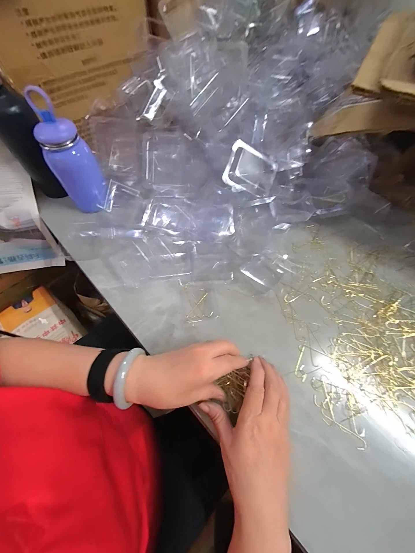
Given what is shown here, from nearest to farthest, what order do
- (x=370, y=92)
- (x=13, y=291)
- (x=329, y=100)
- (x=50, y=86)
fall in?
(x=370, y=92), (x=50, y=86), (x=329, y=100), (x=13, y=291)

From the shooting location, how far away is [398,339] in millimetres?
340

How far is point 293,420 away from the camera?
28.2 cm

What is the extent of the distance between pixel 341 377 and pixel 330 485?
0.128 meters

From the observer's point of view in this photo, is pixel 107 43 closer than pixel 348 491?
No

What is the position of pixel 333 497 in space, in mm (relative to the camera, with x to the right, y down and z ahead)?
(150, 264, 251)

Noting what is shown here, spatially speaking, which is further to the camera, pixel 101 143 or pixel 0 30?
pixel 101 143

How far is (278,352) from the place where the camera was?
326 mm

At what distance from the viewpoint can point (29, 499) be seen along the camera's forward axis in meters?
0.162

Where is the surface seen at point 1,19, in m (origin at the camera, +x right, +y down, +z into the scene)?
(-0.300, -0.374, 0.306)

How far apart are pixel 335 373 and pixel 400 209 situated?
423mm

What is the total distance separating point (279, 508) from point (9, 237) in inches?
25.39

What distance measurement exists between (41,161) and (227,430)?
1.855 feet

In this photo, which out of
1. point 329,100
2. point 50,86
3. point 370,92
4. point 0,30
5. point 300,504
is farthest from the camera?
point 329,100

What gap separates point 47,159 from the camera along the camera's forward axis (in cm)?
34.5

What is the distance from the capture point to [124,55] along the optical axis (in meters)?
0.418

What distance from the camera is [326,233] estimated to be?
0.436 m

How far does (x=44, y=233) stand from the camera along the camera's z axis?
0.469 m

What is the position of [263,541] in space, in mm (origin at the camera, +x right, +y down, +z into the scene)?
(51, 242, 192)

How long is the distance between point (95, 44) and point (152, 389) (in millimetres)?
588

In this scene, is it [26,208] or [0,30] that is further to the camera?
[26,208]

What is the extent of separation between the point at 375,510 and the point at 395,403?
5.01 inches

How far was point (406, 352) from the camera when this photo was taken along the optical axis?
32.9 centimetres
